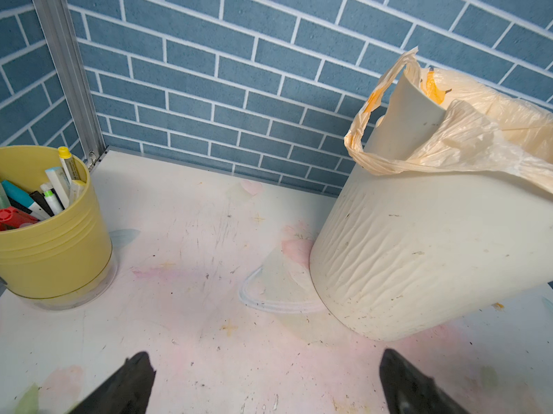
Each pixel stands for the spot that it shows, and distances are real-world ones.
straight-line distance point <494, 388> to point <179, 217> = 60.6cm
point <413, 350> to point <214, 294> straight line = 34.2cm
3D distance between point <254, 130> and point <243, 396> = 46.2cm
